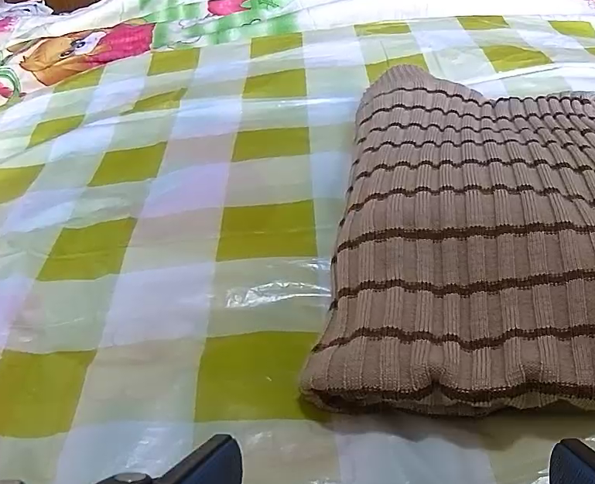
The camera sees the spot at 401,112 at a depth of 346 mm.
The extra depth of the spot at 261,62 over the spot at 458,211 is 304 mm.
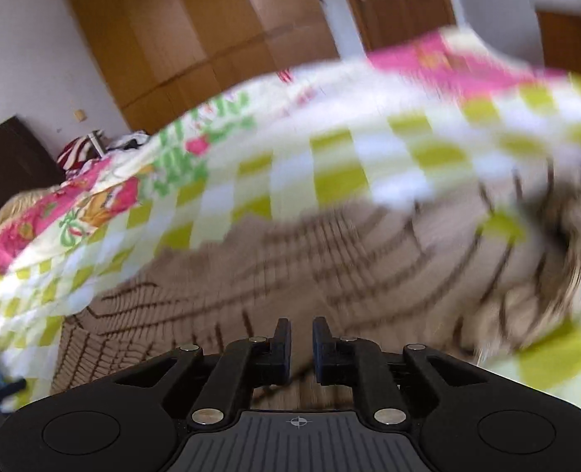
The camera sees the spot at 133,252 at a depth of 401 mm.
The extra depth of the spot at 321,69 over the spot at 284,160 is 382 mm.
